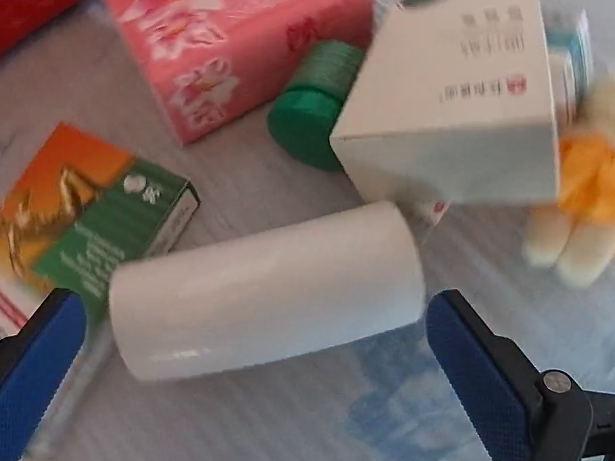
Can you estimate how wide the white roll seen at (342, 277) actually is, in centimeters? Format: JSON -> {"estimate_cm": 4.2}
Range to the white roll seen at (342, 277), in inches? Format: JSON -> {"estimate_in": 4.8}
